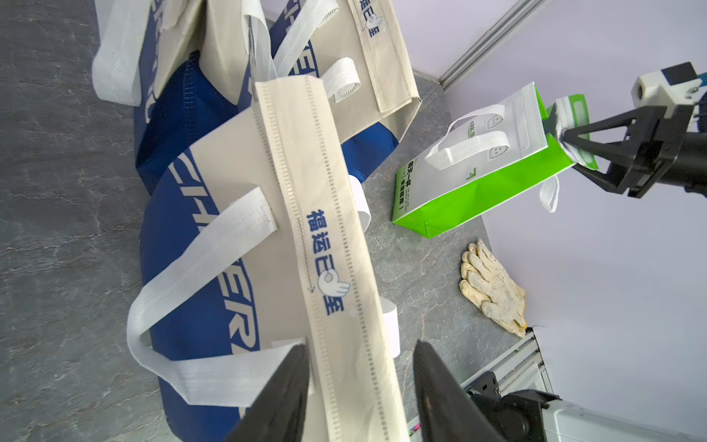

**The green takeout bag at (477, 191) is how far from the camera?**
That's 14.8 inches.

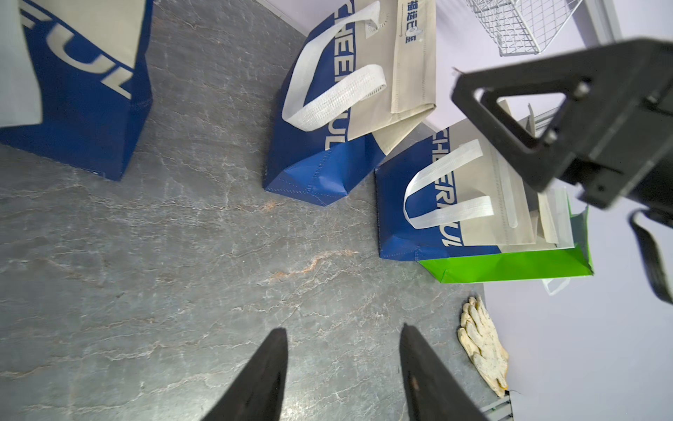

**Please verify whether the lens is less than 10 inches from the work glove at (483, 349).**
no

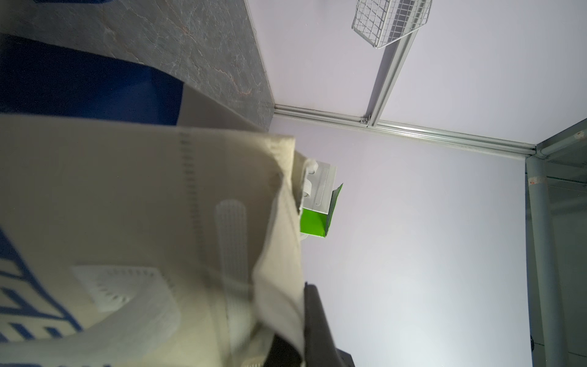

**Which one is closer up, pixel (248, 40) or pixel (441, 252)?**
It's pixel (248, 40).

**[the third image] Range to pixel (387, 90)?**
Its depth is about 24.9 inches.

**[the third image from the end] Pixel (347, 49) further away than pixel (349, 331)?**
yes

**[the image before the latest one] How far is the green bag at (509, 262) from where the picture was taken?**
The camera is 17.0 inches from the green bag at (509, 262).

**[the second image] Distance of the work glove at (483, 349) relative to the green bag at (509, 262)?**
Close to 12.3 inches.

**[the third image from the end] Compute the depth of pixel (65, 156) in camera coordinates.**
I'd say 10.8 inches.

